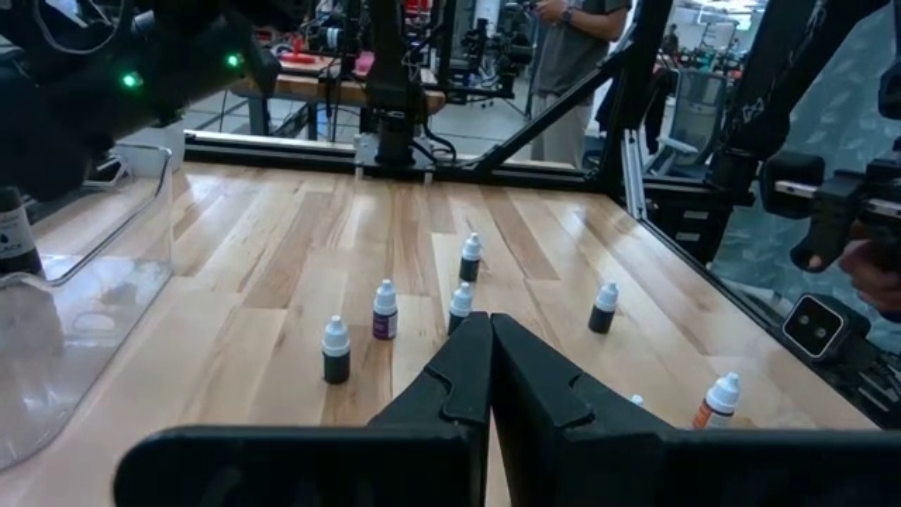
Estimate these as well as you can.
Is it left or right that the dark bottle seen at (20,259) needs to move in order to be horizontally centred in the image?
Right
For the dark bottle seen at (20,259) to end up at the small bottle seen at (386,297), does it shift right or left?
Right
